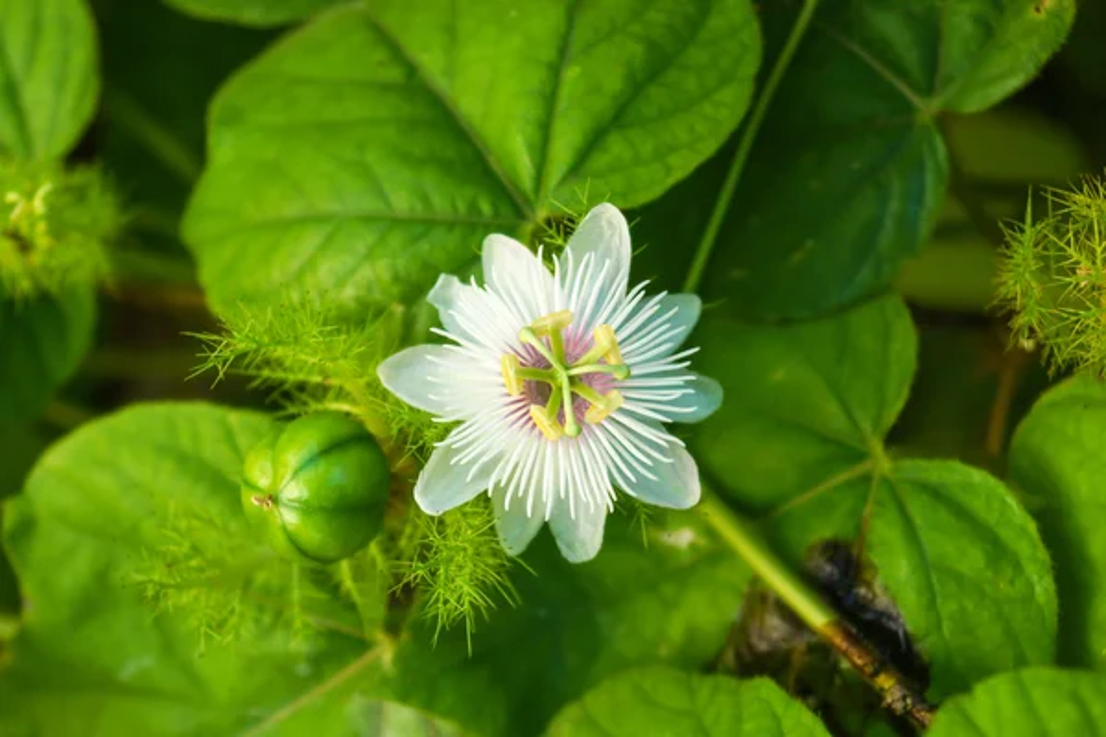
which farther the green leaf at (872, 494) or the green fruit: The green leaf.
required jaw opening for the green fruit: 0.7 inches.
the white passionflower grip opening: 1.7 inches.
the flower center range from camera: 8.2 inches.
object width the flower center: 0.6 inches.
